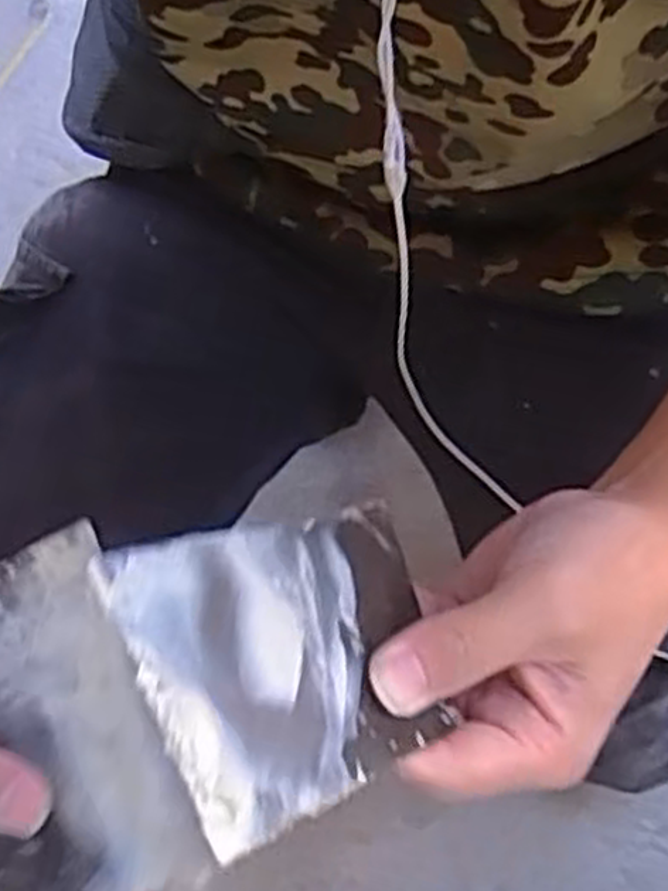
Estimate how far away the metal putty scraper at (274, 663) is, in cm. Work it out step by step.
Edges: (120, 550), (244, 857)
Physical size ≈ 9.1 cm
Apparent size = √((244 − 120)² + (857 − 550)²) = 331 px
Focal length ≈ 1040 px
Distance from the camera = focal length × physical size ÷ apparent size = 1040 × 9.1 ÷ 331 = 28.6 cm
